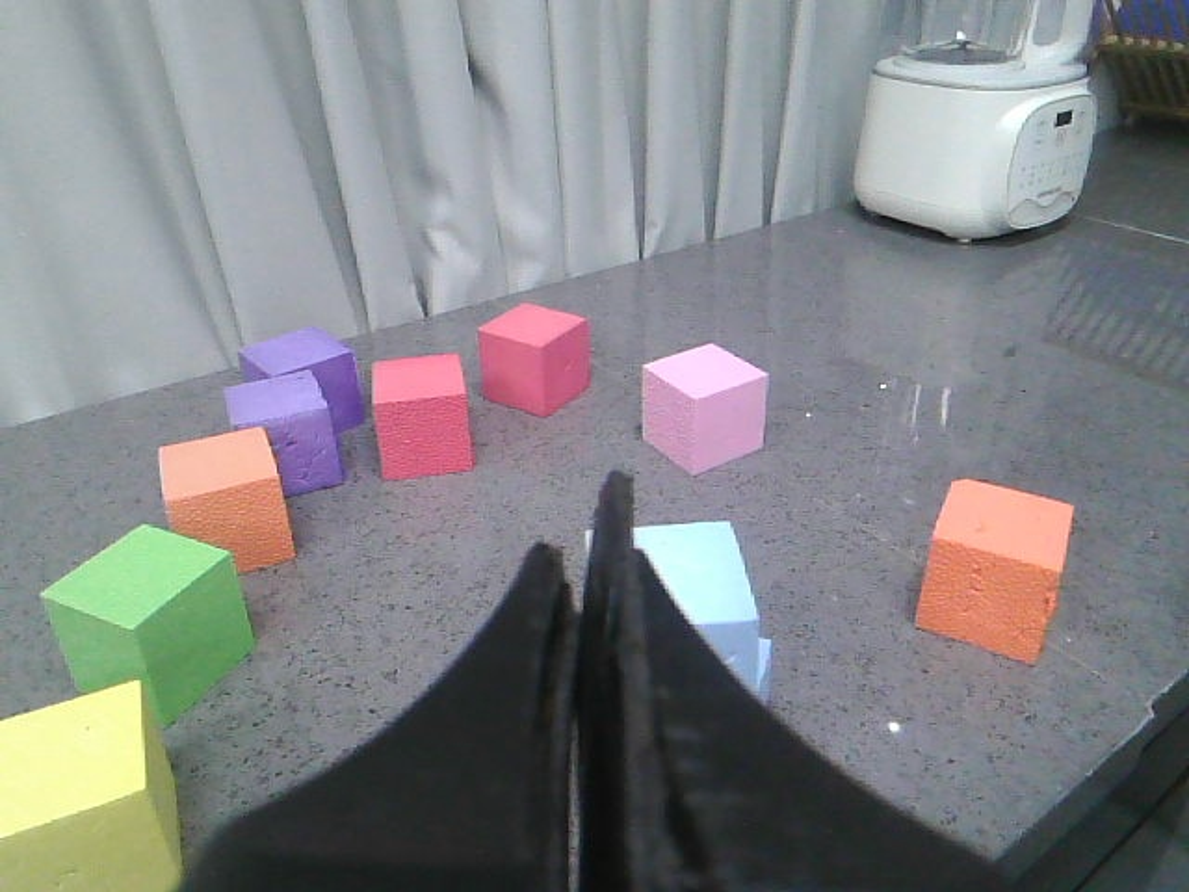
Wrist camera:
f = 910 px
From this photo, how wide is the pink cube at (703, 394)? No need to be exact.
8 centimetres.
